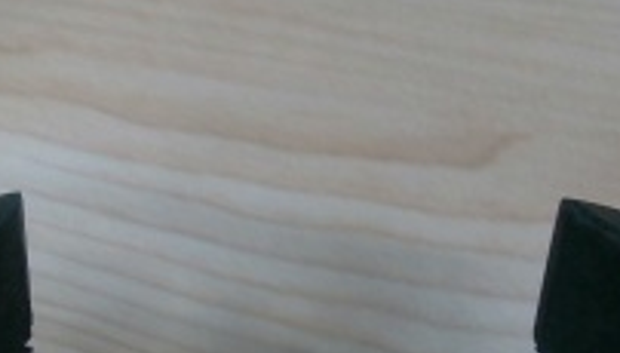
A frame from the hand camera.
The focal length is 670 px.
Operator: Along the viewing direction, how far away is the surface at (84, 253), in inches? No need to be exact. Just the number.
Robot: 6
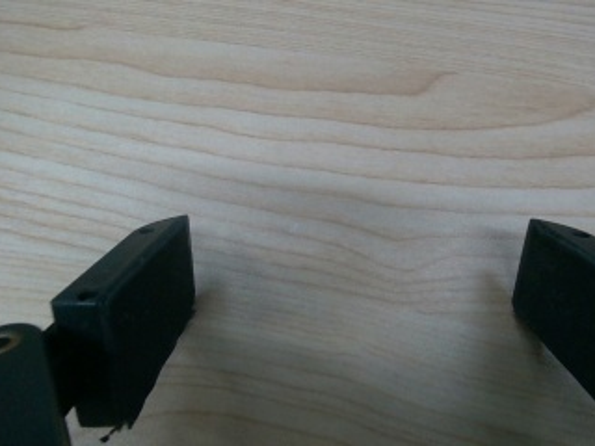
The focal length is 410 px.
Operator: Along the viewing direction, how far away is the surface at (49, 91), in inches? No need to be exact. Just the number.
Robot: 6
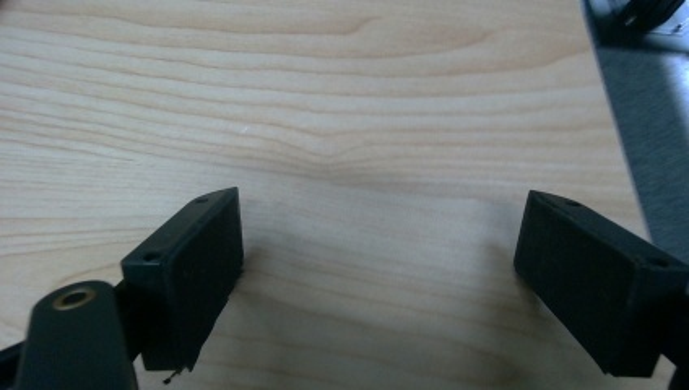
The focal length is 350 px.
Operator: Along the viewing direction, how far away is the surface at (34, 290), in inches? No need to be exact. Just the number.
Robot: 4
